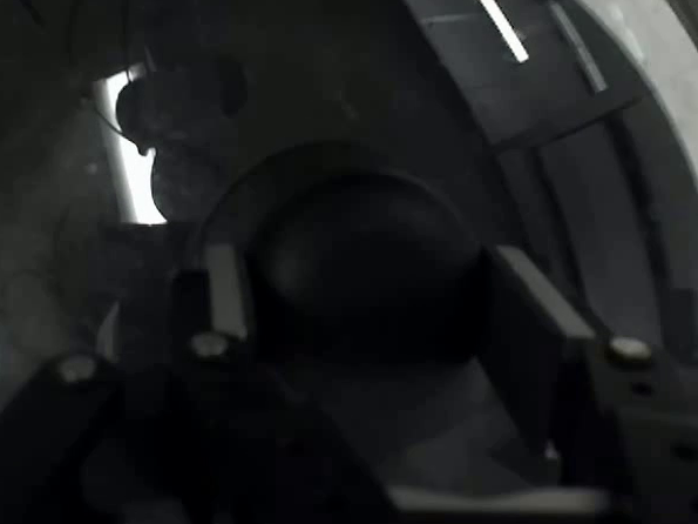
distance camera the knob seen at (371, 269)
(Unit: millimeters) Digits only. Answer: 155
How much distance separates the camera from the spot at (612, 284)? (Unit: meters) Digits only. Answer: 0.213
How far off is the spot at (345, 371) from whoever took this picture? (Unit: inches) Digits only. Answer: 6.1
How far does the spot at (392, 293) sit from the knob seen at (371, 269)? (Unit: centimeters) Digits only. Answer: 0.6
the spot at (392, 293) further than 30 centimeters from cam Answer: No.
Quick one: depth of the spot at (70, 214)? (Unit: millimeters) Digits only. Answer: 182
